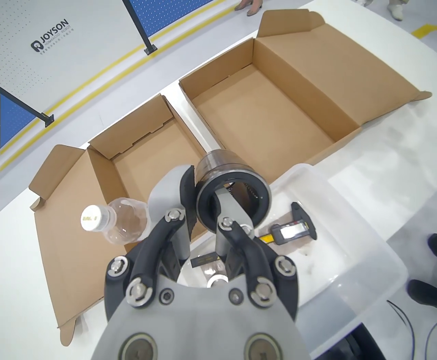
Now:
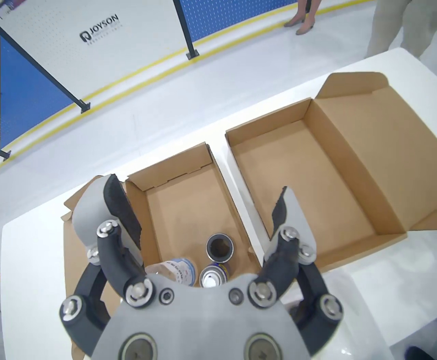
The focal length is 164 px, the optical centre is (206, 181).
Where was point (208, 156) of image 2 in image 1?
[167, 108]
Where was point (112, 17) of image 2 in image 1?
[61, 23]
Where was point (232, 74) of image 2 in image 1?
[193, 61]
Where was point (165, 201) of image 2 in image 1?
[133, 164]
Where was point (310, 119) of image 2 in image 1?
[257, 60]
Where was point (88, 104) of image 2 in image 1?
[51, 116]
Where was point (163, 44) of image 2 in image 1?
[118, 42]
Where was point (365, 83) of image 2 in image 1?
[301, 20]
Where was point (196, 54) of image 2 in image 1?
[154, 49]
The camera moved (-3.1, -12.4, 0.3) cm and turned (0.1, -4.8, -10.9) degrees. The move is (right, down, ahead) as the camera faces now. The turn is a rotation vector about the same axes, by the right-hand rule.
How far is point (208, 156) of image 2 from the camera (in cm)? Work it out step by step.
In image 1: (167, 108)
Lens distortion: small
With the camera's turn undone = (167, 108) rotated by (-0.1, 4.8, 10.9) degrees = (195, 105)
Parallax in y = 105 - 156 = -51 px
Pixels from centre = 105 - 181 = -76 px
Depth = (focal length * move down - pixels from centre * move ahead) / parallax = (164 * (-12.4) - (-76) * 0.3) / (-51) = (-2033.6 - (-22.8)) / (-51) = -2010.8 / (-51) = 39.4 cm
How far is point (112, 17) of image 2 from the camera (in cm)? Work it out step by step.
In image 1: (61, 23)
Lens distortion: too large to triangulate
Depth by eye ~ 135.4 cm
